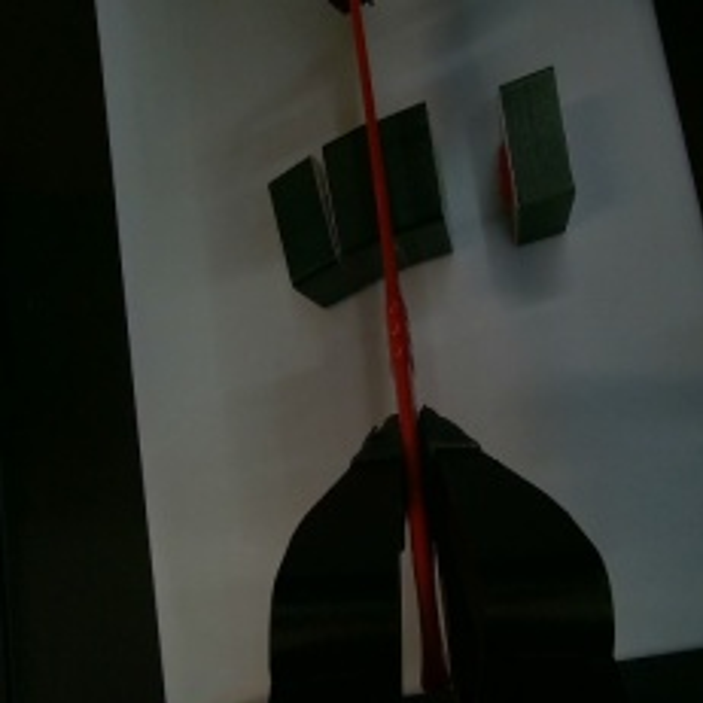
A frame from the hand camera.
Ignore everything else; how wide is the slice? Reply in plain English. The slice is approximately 2cm in width.
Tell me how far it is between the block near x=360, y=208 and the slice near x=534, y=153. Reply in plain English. The vector from the block to the slice has a length of 6cm.
